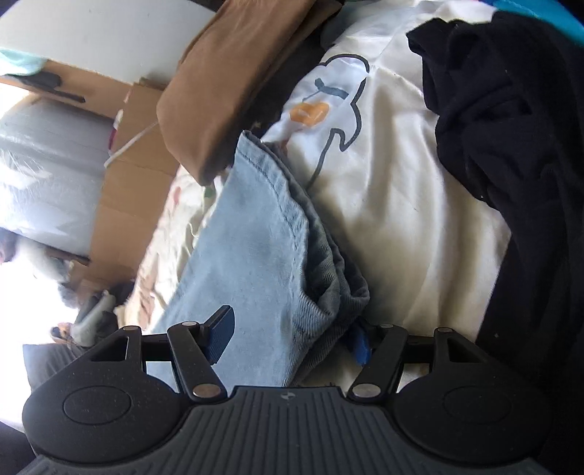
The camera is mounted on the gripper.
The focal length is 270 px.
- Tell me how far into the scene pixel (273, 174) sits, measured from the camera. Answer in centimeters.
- Somewhere near 21.1cm.
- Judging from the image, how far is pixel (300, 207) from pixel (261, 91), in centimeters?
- It comes to 16.5cm.
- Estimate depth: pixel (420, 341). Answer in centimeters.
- About 8.4cm from the camera.
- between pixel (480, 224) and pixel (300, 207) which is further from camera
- Pixel (300, 207), I'd say.
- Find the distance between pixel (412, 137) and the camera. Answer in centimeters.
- Depth: 14.1cm.
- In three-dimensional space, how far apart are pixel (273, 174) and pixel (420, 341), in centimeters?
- Just about 16.7cm.
